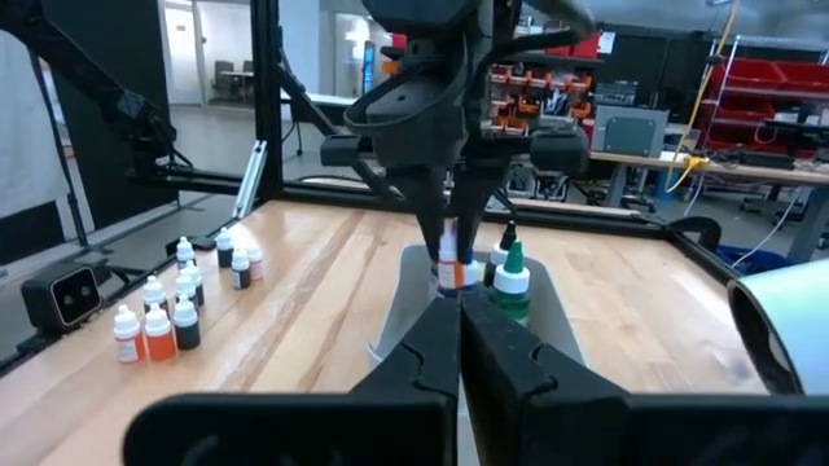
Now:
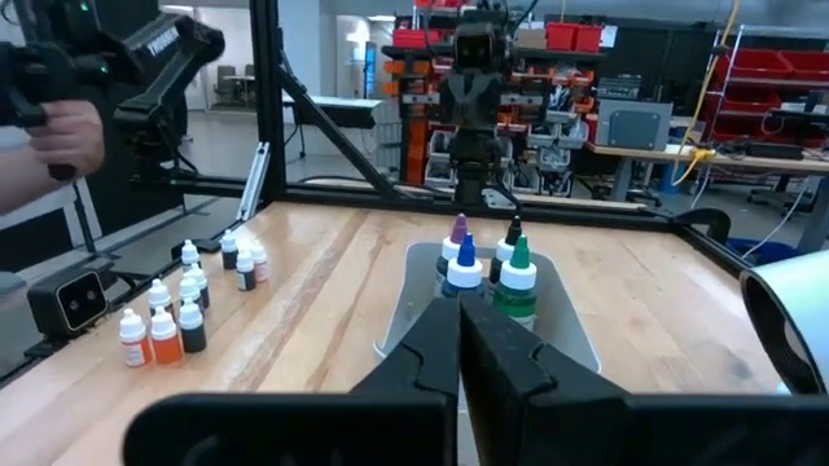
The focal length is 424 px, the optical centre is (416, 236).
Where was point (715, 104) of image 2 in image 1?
[710, 112]
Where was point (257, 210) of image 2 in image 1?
[253, 208]
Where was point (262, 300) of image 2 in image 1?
[257, 299]
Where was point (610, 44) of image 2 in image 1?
[608, 51]
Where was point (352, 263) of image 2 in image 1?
[348, 263]
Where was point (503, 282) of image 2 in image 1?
[496, 286]
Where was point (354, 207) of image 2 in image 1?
[350, 208]
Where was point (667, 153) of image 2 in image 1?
[662, 160]
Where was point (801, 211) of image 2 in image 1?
[791, 220]
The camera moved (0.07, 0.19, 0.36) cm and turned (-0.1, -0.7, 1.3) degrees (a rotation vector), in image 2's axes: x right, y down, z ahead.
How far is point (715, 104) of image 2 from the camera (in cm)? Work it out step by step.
Match in image 1: (710, 112)
Lens distortion: small
Corrected for the turn = (710, 112) rotated by (0.1, 0.7, -1.3) degrees = (715, 103)
Parallax in y = 103 - 104 = -1 px, too small to triangulate
Estimated depth: about 348.8 cm
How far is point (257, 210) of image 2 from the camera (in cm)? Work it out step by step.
Match in image 1: (253, 208)
Lens distortion: small
Corrected for the turn = (253, 208) rotated by (0.1, 0.7, -1.3) degrees = (258, 211)
Parallax in x = 258 - 257 = 1 px, too small to triangulate
Estimated depth: about 73.4 cm
